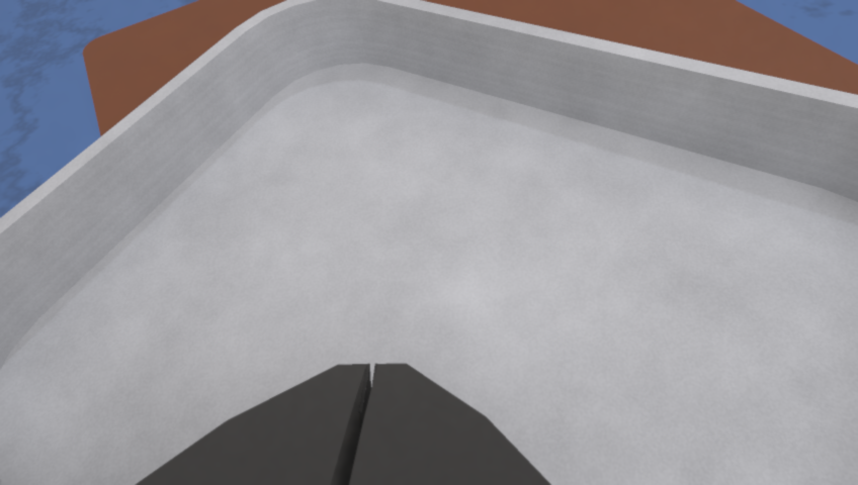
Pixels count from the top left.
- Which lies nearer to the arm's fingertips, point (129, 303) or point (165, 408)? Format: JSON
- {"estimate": "point (165, 408)"}
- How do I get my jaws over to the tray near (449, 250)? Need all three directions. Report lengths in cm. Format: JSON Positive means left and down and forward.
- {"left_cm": -1.9, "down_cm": -0.2, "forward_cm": 6.9}
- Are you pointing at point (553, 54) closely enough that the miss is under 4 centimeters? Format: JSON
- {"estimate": false}
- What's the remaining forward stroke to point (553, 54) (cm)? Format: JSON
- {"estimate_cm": 10.4}
